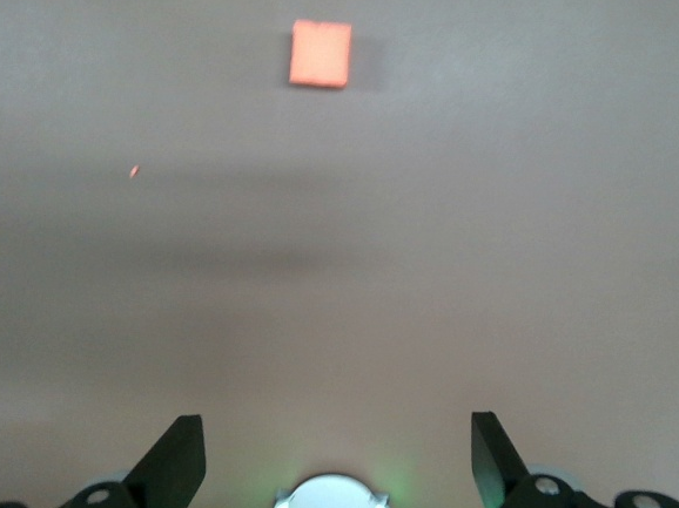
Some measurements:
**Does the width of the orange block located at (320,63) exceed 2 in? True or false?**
True.

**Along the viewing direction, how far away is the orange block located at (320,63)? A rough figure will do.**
Approx. 0.52 m.

